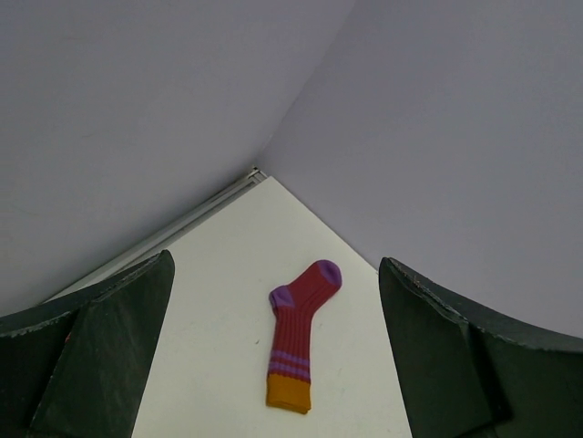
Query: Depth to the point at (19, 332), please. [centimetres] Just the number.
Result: 6.8
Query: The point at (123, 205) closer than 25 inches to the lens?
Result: Yes.
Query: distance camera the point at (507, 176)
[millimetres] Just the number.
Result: 662
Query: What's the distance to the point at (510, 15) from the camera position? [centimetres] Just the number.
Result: 55.8
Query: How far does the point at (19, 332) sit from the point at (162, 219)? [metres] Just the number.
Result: 0.612
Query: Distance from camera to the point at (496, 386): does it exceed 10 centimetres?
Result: No.
